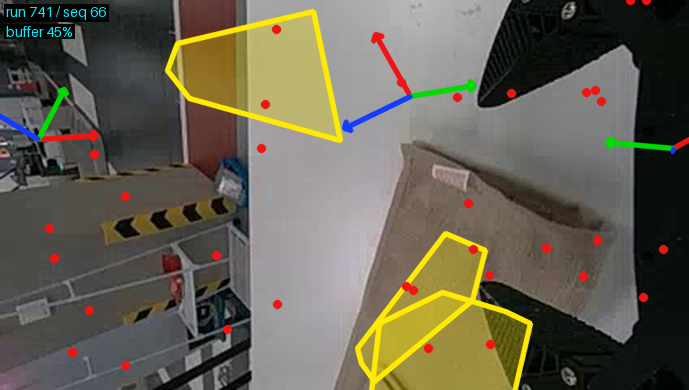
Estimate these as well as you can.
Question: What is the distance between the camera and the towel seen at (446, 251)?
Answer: approximately 1.0 ft

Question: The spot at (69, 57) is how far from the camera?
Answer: approximately 19.7 ft

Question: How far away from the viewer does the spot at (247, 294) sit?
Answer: approximately 8.0 ft

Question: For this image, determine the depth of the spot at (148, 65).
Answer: approximately 10.5 ft

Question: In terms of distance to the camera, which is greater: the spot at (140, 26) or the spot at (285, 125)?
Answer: the spot at (140, 26)

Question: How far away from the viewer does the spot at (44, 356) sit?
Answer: approximately 6.5 ft

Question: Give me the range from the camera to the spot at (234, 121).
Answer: approximately 7.3 ft

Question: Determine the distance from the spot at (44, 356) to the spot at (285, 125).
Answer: approximately 7.9 ft

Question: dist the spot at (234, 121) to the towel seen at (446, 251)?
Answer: approximately 7.0 ft

